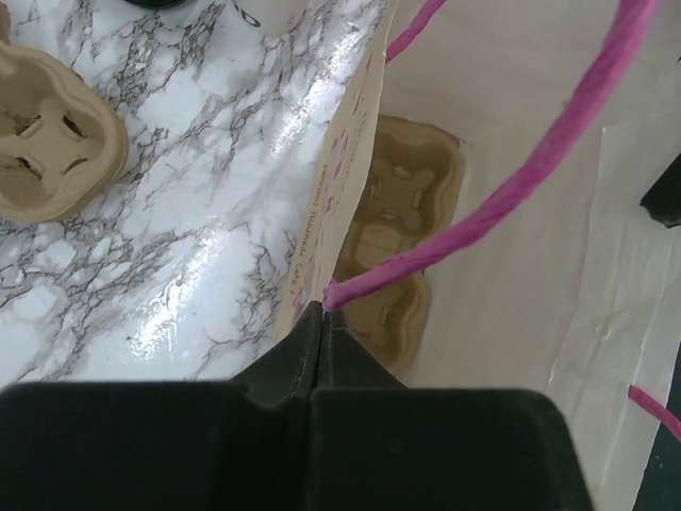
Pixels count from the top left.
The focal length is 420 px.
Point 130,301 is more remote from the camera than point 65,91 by 0.070 m.
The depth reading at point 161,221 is 0.361 m.
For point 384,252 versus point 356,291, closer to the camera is point 356,291.
